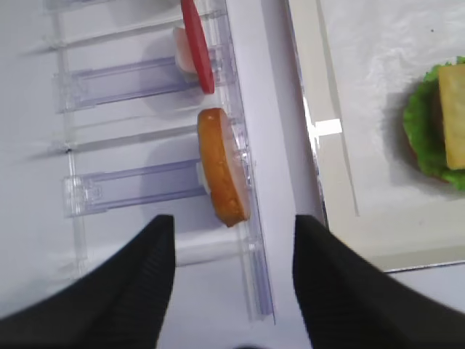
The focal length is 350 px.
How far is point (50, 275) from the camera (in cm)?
34.7
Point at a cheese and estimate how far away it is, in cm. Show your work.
Position in the image: (451, 74)
Edges: (451, 65), (451, 169)
Span in pixels = 169 - 65 = 104 px
Actual span ≈ 8.2 cm
Distance from the camera = focal length × actual span / span in pixels = 350 × 8.2 / 104 = 27.6 cm
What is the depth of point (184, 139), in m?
0.347
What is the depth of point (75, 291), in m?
0.072
